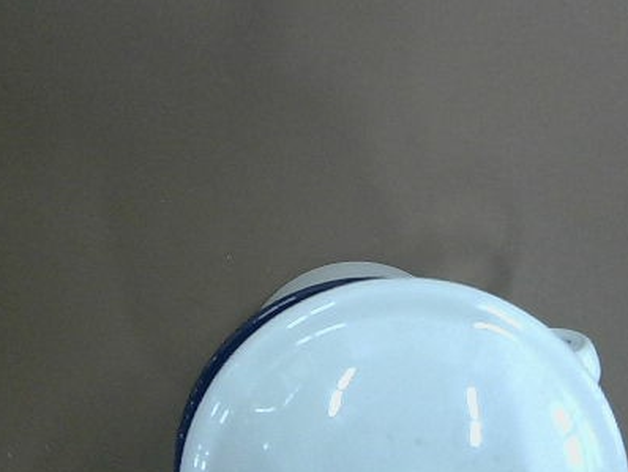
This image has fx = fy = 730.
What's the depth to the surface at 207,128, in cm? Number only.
30.4
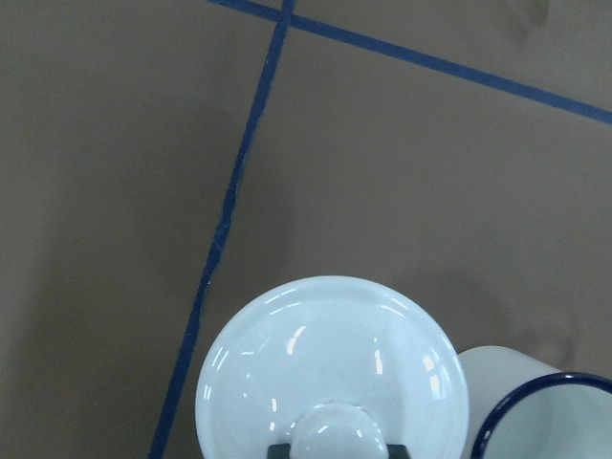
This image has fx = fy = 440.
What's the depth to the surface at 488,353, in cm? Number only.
31.0
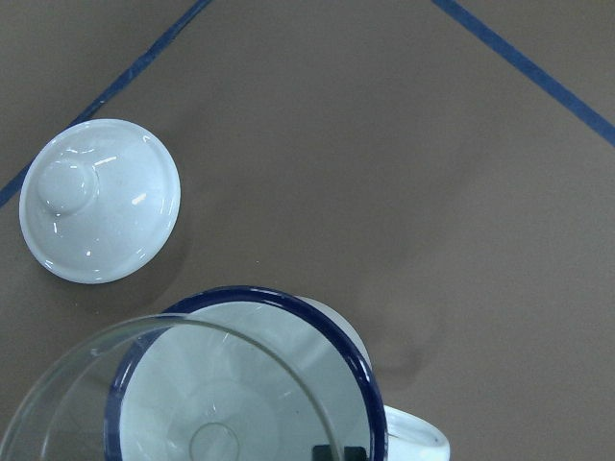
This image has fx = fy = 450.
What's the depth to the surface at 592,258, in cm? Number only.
25.8
